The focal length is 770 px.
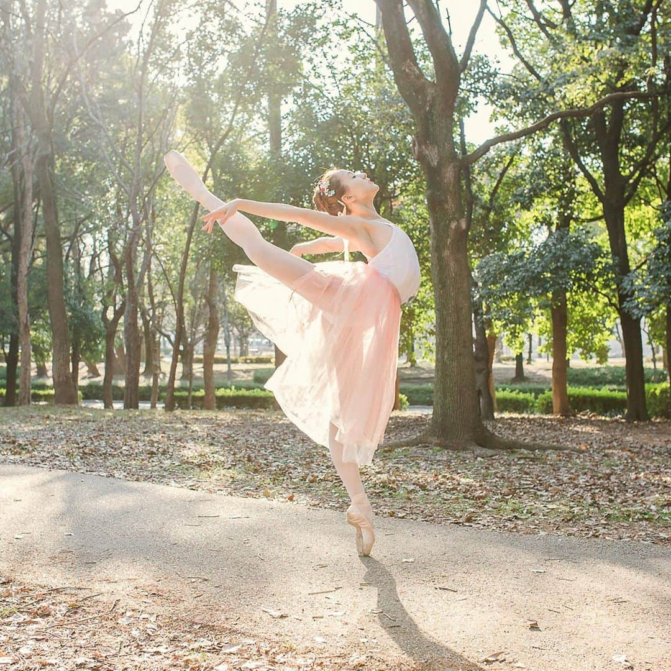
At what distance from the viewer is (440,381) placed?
11.1m

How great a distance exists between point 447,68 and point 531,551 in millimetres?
7930

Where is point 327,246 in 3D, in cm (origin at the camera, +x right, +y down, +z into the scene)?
(-6, -60, 520)

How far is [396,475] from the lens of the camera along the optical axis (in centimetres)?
863

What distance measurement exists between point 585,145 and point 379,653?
16.7m

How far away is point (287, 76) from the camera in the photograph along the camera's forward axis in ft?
58.9

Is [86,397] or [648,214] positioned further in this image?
[86,397]

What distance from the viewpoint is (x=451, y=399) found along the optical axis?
35.9 ft

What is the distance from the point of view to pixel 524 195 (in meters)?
17.7

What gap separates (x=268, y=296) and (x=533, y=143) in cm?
1444

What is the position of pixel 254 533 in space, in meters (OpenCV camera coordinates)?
(-0.55, 1.35, 5.21)

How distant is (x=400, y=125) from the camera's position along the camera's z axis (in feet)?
52.4

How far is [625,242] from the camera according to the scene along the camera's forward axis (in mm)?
17344

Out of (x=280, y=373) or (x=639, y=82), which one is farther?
(x=639, y=82)

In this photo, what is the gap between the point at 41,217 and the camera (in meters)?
25.8

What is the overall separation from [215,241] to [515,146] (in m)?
7.51

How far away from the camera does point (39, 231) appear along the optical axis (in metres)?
25.1

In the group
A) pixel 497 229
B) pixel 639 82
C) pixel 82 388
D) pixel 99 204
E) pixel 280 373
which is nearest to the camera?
pixel 280 373

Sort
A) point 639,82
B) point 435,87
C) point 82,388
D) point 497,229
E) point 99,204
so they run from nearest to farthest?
point 435,87
point 639,82
point 497,229
point 99,204
point 82,388

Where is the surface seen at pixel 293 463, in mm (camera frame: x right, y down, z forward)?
(-529, 1619, 9656)

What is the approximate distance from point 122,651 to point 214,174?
57.0 ft

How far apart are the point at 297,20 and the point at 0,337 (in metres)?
12.9

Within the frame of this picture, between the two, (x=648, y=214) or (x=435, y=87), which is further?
(x=648, y=214)
